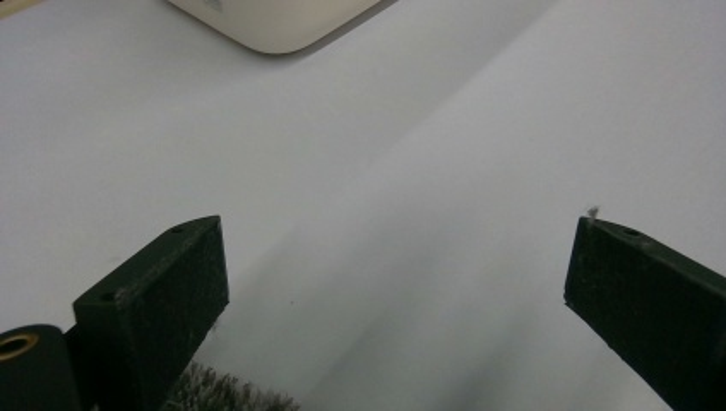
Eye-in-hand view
Question: I'm wondering how far the spot at (262, 26) is from the spot at (637, 256). (in centimeters)
Answer: 21.1 centimetres.

Question: Which is farther out, the spot at (637, 256) or the spot at (422, 127)?
Answer: The spot at (422, 127).

Question: Of the two, the spot at (463, 204) and the spot at (262, 26), which is closest to the camera?
Answer: The spot at (463, 204).

